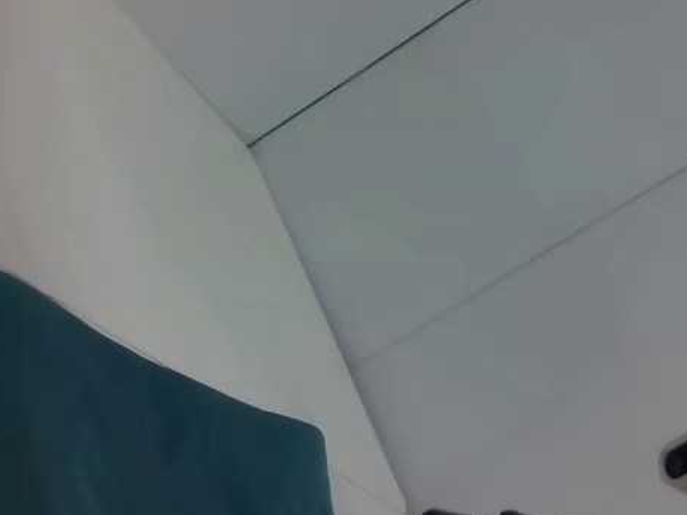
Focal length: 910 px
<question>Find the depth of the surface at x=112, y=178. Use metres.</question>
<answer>Close to 0.708 metres.</answer>
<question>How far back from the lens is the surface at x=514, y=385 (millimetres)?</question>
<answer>I'd estimate 1030 millimetres.</answer>
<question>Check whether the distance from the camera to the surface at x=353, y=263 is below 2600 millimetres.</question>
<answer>yep</answer>
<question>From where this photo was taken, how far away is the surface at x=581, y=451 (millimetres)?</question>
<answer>Maybe 972 millimetres.</answer>
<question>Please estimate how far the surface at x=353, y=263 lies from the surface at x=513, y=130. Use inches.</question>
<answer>About 10.4 inches.</answer>
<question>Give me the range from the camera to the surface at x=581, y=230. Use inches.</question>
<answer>The surface at x=581, y=230 sits about 42.2 inches away.</answer>
